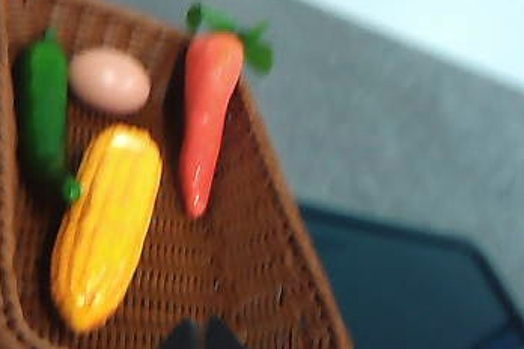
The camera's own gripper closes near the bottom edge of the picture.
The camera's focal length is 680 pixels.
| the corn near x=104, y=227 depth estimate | 14 in |
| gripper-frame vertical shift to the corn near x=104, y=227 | down by 3 in |
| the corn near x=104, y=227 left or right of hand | left |
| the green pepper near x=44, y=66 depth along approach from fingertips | 13 in |
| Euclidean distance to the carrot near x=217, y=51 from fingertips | 15 in |
